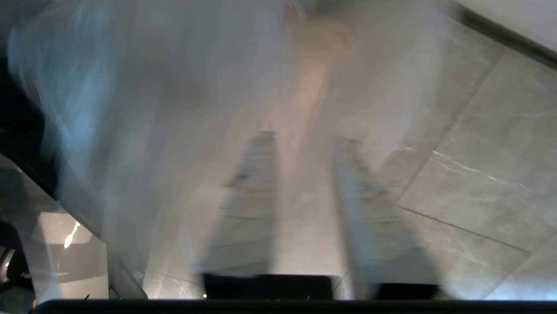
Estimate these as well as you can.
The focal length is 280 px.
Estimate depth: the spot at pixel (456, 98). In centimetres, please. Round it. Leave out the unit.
53
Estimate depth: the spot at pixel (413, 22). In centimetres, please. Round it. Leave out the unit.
47
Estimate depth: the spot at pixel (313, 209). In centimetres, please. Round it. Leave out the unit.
64
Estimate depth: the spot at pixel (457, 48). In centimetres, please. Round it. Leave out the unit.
49
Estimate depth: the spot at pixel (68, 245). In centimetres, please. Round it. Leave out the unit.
35
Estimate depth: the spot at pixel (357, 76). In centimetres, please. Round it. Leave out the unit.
51
